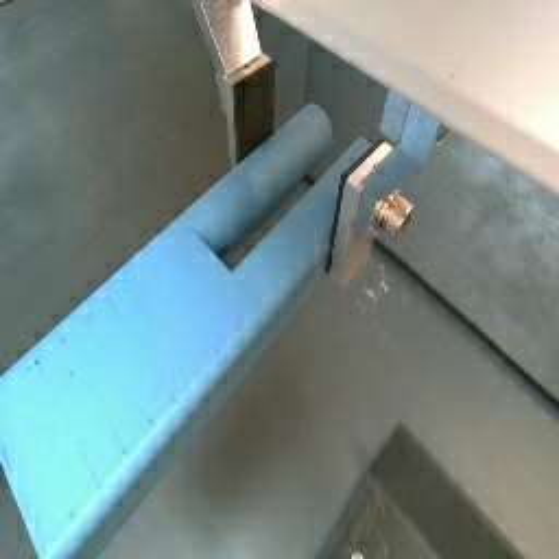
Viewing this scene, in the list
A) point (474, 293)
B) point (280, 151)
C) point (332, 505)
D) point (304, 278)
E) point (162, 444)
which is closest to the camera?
point (162, 444)

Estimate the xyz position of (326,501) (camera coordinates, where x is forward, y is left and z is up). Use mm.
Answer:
(263, -41, -127)

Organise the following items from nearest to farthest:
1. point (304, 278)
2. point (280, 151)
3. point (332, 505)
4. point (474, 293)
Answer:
1. point (304, 278)
2. point (280, 151)
3. point (332, 505)
4. point (474, 293)

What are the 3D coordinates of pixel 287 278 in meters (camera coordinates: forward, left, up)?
(0.125, -0.005, 0.001)

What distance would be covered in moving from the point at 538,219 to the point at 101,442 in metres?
0.349

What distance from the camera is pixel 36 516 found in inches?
3.56

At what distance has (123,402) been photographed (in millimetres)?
103

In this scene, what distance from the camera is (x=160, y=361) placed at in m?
0.110

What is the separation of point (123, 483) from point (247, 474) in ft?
0.625

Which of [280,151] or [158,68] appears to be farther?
[158,68]

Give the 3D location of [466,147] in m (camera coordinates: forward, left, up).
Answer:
(0.318, -0.181, 0.095)

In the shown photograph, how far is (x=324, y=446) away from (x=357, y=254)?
0.187 metres

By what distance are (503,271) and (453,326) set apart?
5.6cm

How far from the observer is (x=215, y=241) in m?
0.137

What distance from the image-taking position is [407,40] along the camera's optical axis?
0.063 m

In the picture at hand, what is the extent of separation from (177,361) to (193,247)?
3.4cm

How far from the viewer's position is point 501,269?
0.306 m

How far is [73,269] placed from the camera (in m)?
0.282

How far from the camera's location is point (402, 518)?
25.2cm

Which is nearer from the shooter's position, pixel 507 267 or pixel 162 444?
pixel 162 444

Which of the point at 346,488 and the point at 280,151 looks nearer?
the point at 280,151

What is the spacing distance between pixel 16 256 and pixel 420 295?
1.165ft

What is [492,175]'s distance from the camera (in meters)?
0.308
